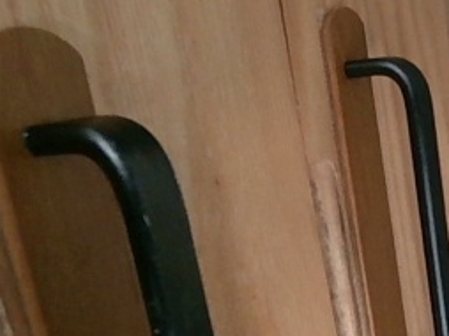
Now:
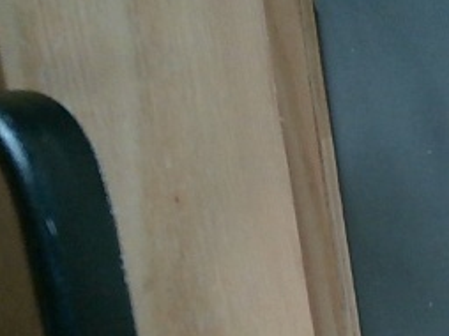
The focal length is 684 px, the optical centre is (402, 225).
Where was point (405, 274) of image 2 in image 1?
out of view
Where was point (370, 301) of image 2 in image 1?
out of view
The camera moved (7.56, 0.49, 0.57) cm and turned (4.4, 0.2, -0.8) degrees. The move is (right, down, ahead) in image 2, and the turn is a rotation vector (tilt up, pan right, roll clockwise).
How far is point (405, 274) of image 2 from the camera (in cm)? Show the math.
Match in image 1: out of view, so can't triangulate
Depth by eye ≈ 40.2 cm
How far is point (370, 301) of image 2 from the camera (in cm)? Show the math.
Match in image 1: out of view, so can't triangulate
Depth by eye ≈ 41.7 cm
